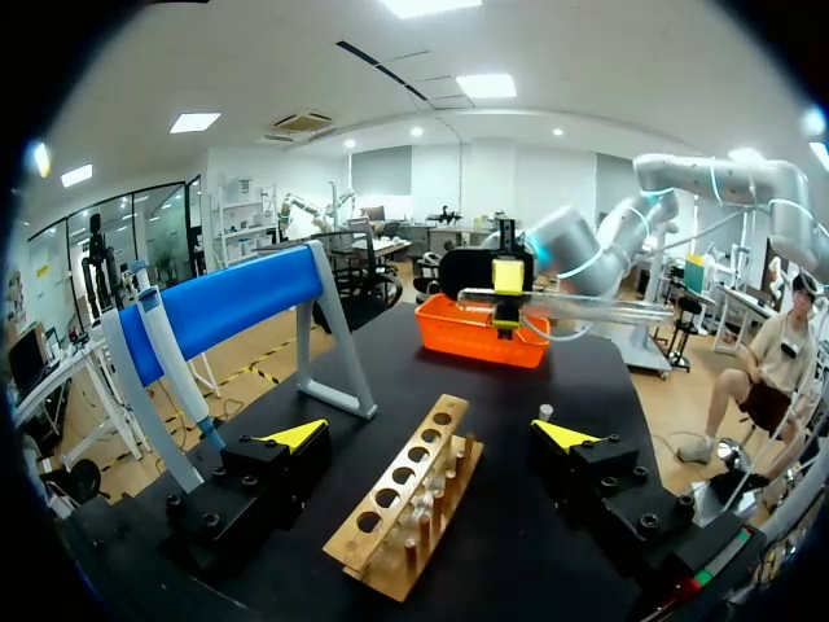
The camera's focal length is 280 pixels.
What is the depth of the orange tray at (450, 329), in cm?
60.0
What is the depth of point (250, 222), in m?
3.743
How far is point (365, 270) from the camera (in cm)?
182.6
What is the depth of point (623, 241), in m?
0.410
